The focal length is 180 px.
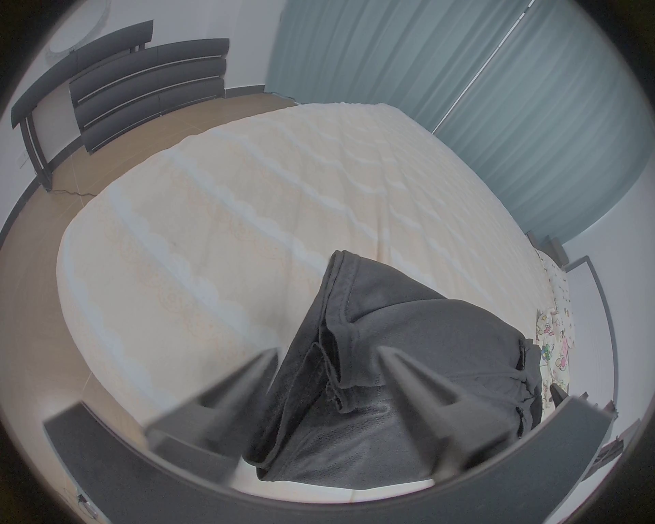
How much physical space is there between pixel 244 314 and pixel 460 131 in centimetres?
165.4

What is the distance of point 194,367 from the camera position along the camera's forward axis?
0.281 feet

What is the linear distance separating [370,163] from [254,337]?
1.031 feet

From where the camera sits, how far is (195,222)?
12.9 cm

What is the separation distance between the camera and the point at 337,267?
154mm

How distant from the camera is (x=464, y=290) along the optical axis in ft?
0.731

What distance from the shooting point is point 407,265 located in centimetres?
19.7

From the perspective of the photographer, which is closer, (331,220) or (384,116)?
(331,220)

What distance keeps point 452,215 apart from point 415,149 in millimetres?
297

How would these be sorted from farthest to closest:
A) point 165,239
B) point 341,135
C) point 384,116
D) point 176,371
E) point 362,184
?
point 384,116
point 341,135
point 362,184
point 165,239
point 176,371

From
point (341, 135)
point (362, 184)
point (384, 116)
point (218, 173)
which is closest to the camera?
point (218, 173)

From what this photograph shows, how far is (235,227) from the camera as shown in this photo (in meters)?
0.144

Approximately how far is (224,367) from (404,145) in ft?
2.005

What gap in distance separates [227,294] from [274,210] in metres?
0.092

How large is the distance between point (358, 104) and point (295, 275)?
729mm

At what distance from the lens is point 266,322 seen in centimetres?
11.9

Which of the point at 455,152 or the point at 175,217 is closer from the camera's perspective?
the point at 175,217

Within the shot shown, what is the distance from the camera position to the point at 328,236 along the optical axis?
176 millimetres

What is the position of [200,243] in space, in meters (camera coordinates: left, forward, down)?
(0.102, 0.125, -0.015)

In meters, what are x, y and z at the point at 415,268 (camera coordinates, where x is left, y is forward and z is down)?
(-0.105, 0.200, 0.007)

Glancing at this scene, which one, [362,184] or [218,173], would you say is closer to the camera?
[218,173]

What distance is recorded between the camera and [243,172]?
173 mm

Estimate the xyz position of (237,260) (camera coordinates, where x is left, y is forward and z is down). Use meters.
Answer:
(0.071, 0.132, -0.002)
